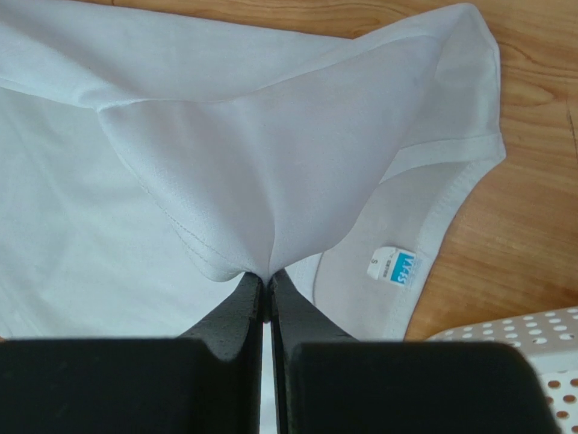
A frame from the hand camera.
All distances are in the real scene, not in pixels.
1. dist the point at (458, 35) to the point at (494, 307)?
7 in
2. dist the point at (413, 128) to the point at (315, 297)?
5 in
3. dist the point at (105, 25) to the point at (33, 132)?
5 in
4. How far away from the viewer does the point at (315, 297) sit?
11 in
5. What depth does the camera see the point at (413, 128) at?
10 in
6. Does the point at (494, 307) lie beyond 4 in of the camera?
Yes
